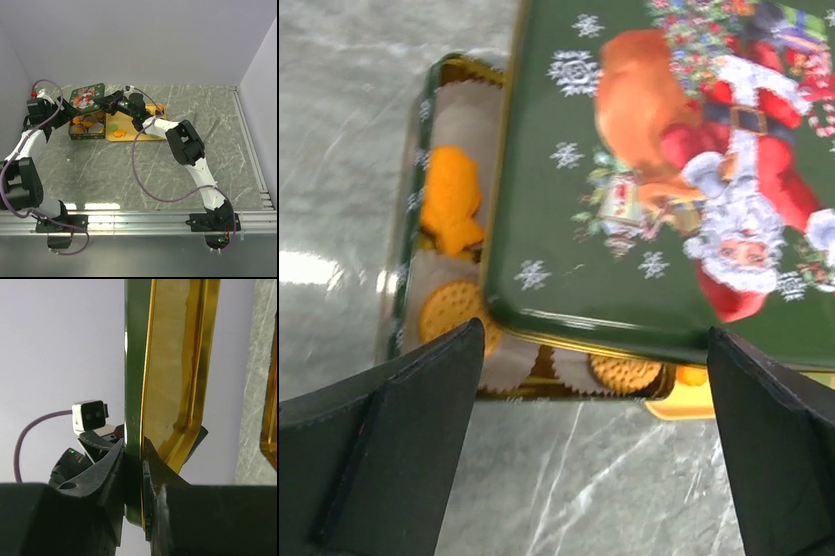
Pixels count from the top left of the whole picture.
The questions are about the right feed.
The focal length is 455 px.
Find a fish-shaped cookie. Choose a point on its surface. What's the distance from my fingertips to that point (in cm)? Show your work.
Where the fingertips would meet: at (594, 334), depth: about 14.9 cm
Fish-shaped cookie: at (451, 215), depth: about 24.5 cm
Forward = object depth - fingertip depth = 24.5 - 14.9 = 9.6 cm
Right of the fingertips: about -8.1 cm
Down from the fingertips: about -5.3 cm
Total distance = sqrt(forward^2 + right^2 + down^2) = sqrt(9.6^2 + (-8.1)^2 + (-5.3)^2) = 13.6 cm
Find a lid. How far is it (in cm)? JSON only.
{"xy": [707, 174], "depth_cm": 16.1}
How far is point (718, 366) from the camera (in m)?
0.13
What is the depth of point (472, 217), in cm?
25.2
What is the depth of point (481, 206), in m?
0.26
